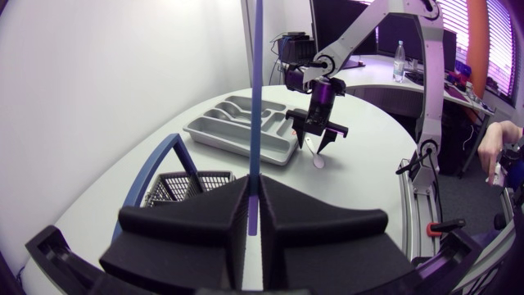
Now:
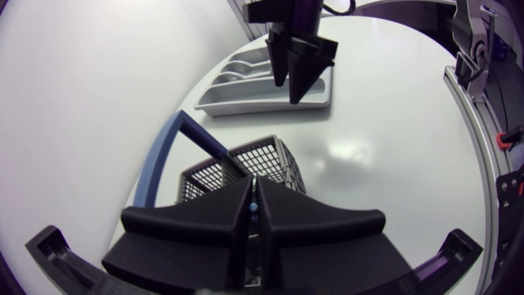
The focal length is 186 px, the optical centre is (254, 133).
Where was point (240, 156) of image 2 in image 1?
[204, 177]
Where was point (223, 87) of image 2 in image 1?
[212, 121]
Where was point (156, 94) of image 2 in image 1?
[156, 102]
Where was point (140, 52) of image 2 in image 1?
[157, 60]
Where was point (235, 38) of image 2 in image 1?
[239, 80]
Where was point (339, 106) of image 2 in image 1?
[294, 169]
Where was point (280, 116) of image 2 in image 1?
[245, 161]
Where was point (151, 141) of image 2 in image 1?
[136, 139]
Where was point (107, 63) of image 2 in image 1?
[128, 57]
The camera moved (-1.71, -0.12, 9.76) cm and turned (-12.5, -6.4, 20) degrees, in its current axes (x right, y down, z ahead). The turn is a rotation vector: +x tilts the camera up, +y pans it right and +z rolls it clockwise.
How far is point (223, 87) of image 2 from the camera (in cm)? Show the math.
Same point in image 1: (212, 121)
Lens distortion: small
Without the rotation = (212, 121) rotated by (12.5, 6.4, -20) degrees = (223, 92)
Shift in y = 92 - 87 = 5 px, too small to triangulate
Depth by eye ≈ 51.3 cm
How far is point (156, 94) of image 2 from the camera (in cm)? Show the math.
Same point in image 1: (156, 102)
Lens distortion: too large to triangulate
Depth by eye ≈ 63.1 cm
